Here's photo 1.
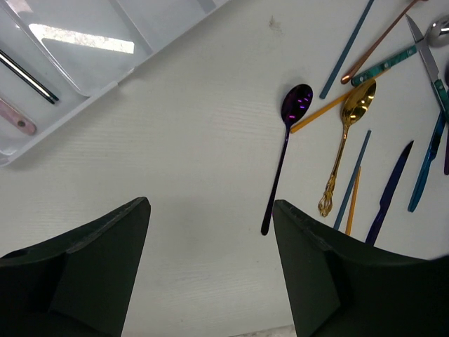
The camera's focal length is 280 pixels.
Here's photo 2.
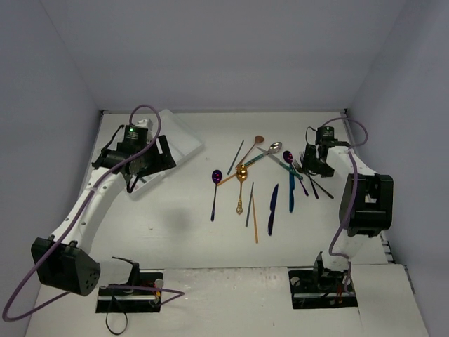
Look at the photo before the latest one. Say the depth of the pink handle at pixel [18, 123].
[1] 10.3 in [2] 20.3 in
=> 1
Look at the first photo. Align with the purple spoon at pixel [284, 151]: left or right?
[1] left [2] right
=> 2
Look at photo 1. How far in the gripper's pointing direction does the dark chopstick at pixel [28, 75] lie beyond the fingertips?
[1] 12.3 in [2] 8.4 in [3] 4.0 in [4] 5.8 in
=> 4
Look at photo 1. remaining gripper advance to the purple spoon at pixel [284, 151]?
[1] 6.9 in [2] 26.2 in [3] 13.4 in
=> 1
